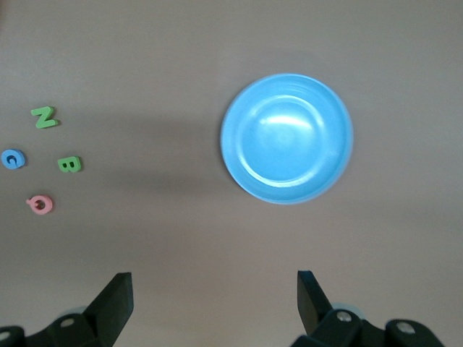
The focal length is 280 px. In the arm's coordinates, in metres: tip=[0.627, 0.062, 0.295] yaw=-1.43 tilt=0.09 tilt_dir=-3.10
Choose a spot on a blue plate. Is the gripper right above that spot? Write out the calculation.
Blue plate: at (286, 134)
Spot straight below the gripper: (226, 174)
Offset right in the picture ≈ 0.097 m
Offset up in the picture ≈ 0.064 m
Picture right, in the arm's axes = (cos(yaw), sin(yaw)) = (cos(-1.43), sin(-1.43)) = (0.140, -0.990)
Picture up, in the arm's axes = (-sin(yaw), cos(yaw)) = (0.990, 0.140)
Move = offset right × picture right + offset up × picture up = 0.097 × (0.140, -0.990) + 0.064 × (0.990, 0.140) = (0.077, -0.087) m
Goal = tip + move = (0.627, 0.062) + (0.077, -0.087) = (0.704, -0.025) m
Distance to move = √(0.077² + (-0.087)²) = 0.116 m
Lined up (within 0.02 m)? 0.116 ≥ 0.02, so no
